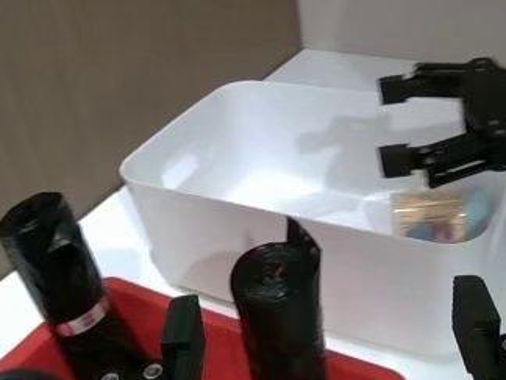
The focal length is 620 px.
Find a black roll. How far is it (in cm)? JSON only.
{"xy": [277, 277], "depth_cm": 29.5}
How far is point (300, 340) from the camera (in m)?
0.297
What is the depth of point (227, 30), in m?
0.828
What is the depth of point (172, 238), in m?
0.492
